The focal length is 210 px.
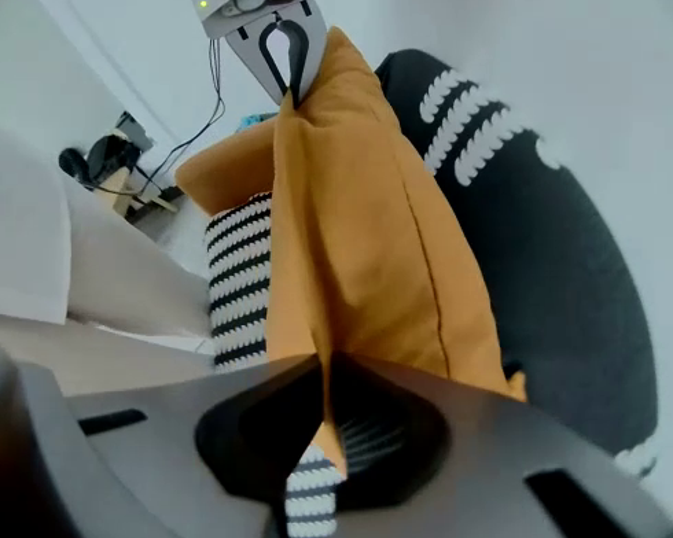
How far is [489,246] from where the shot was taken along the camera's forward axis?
0.265 m

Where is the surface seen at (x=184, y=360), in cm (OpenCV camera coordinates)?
(-31.8, 19.8, 36.3)

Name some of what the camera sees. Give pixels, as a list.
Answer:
- cushion (353, 224)

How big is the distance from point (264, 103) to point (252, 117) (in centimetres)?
9.5

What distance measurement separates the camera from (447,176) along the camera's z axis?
0.306 m

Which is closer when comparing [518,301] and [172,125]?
[518,301]

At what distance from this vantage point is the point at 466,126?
0.803 feet

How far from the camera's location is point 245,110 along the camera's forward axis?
2.700 ft

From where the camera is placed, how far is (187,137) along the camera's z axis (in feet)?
2.769

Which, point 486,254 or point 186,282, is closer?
point 486,254

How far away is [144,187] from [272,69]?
4.584 ft

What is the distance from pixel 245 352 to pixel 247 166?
1.498 feet

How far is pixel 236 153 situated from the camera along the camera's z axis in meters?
0.440

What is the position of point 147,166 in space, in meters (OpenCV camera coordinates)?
(-1.143, -0.607, 0.901)

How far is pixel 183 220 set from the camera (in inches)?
42.92

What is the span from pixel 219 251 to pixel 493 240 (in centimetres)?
62.6

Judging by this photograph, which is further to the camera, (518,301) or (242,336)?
(242,336)

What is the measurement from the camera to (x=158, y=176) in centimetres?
98.8
